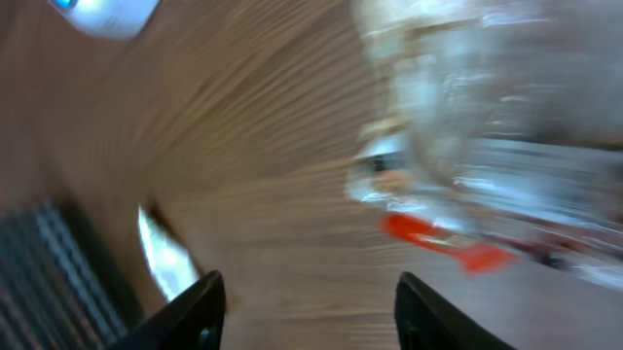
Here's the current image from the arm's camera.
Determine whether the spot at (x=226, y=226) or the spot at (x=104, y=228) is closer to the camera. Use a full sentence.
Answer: Out of the spot at (x=226, y=226) and the spot at (x=104, y=228), closest to the camera is the spot at (x=226, y=226).
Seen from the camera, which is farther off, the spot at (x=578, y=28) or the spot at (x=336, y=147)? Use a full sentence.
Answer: Comparing the spot at (x=336, y=147) and the spot at (x=578, y=28), the more distant object is the spot at (x=336, y=147).
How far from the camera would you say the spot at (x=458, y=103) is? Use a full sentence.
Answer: From the lens, the spot at (x=458, y=103) is about 22.1 cm away.
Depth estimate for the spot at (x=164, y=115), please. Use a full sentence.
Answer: The spot at (x=164, y=115) appears at a camera distance of 40.2 cm.
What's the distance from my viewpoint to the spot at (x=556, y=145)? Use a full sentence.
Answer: Measured from the camera, the spot at (x=556, y=145) is 19.5 cm away.
